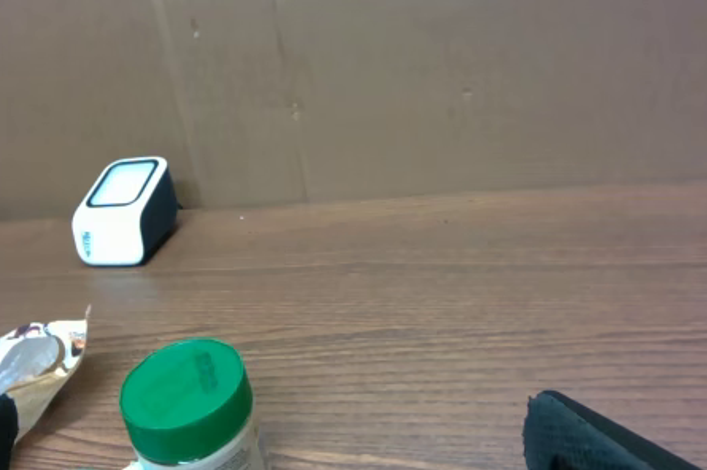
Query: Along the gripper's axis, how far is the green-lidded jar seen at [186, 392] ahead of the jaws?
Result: Around 12.6cm.
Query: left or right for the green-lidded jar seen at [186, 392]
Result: Left.
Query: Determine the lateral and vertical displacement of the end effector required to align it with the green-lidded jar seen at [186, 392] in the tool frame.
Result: 4.7cm left, 11.0cm down.
